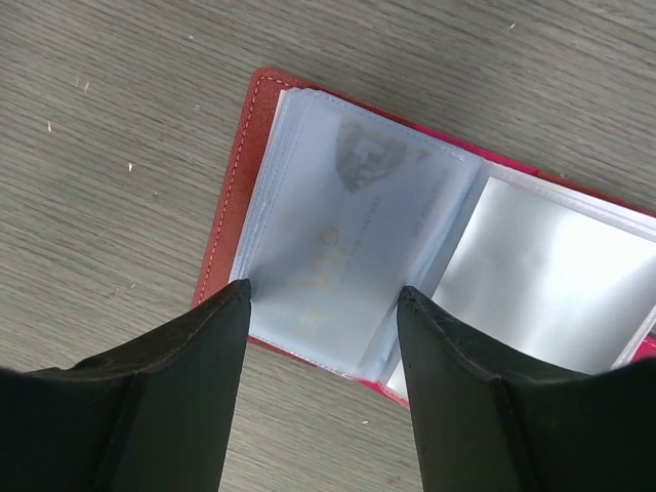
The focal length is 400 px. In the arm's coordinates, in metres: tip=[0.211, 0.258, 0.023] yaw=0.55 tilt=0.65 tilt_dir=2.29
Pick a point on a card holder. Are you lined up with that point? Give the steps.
Card holder: at (349, 236)
Where the gripper would land if lowered vertically: (322, 292)
Gap right in the image ≈ 0.009 m
Gap up in the image ≈ 0.023 m
Image right, in the arm's axes = (cos(yaw), sin(yaw)) = (cos(0.55), sin(0.55)) = (0.853, 0.523)
Image up, in the arm's axes = (-sin(yaw), cos(yaw)) = (-0.523, 0.853)
Move = gap right * image right + gap up * image up = 0.009 * (0.853, 0.523) + 0.023 * (-0.523, 0.853) = (-0.004, 0.024) m
Target = tip + move = (0.211, 0.258) + (-0.004, 0.024) = (0.207, 0.282) m
Length of the move = sqrt((-0.004)^2 + 0.024^2) = 0.024 m
Lined up (within 0.02 m)? 0.024 >= 0.02, so no
